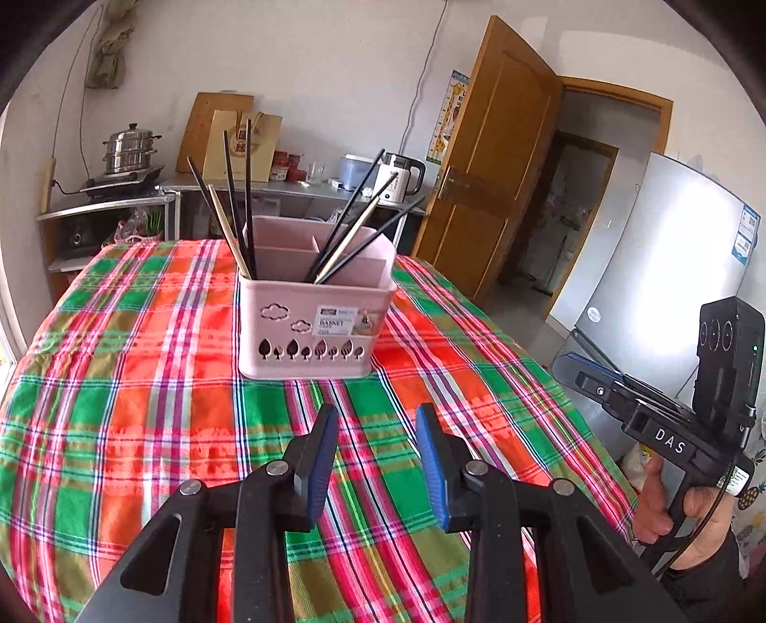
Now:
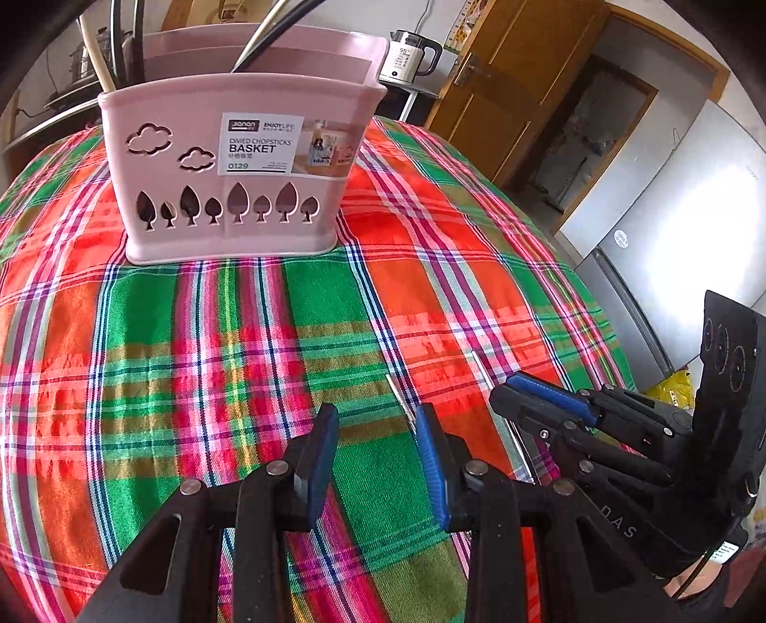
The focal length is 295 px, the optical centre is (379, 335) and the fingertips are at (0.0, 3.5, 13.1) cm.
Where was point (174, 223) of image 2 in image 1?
[280, 358]
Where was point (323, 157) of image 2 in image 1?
[367, 326]
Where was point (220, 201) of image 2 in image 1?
[311, 349]
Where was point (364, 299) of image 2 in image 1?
[391, 401]
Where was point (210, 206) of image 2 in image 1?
[305, 350]
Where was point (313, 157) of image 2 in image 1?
[362, 327]
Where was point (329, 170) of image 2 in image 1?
[370, 333]
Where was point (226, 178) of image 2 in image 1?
[316, 337]
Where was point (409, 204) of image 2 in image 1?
[411, 338]
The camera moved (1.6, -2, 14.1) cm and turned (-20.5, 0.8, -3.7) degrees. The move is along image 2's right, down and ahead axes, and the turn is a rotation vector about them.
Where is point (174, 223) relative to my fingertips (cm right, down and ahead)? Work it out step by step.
Same point in image 1: (280, 358)
Lens distortion: too large to triangulate
Depth ≈ 12.7 cm
Right of the camera ≈ -11.5 cm
Down from the camera ≈ -6.3 cm
From the fingertips = (right, down, depth) - fingertips = (-11.5, -6.3, 12.7) - (0.0, 3.5, 13.1) = (-11.5, -9.8, -0.4) cm
Would the fingertips close on that exact spot? no
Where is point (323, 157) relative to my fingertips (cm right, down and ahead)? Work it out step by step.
Same point in image 1: (367, 326)
Lens distortion: too large to triangulate
Depth ≈ 12.7 cm
Right of the camera ≈ -2.8 cm
Down from the camera ≈ -9.0 cm
From the fingertips = (right, down, depth) - fingertips = (-2.8, -9.0, 12.7) - (0.0, 3.5, 13.1) = (-2.8, -12.5, -0.4) cm
Would the fingertips close on that exact spot? no
